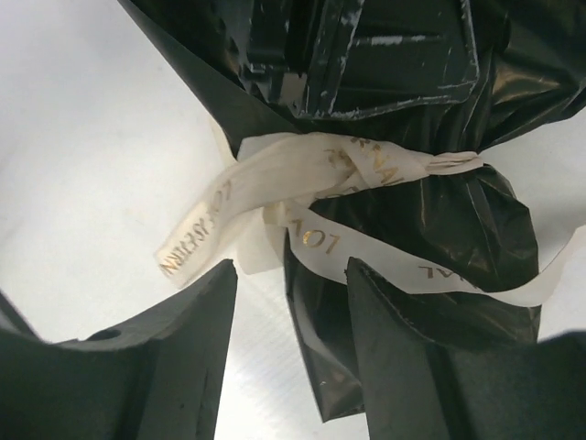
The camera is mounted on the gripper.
> For this image, is the camera closer to the cream ribbon @ (311, 170) or not, when compared with the point at (47, 154)?
yes
> How far away does the wrapping @ (430, 220) sit from the point where this was shot? Measure in centimeters. Roughly is fine. Number only.
17
> Need the camera-distance difference: the point at (161, 138) minus the point at (450, 301). Measure in centimeters. Roughly is fine. Number only.
9
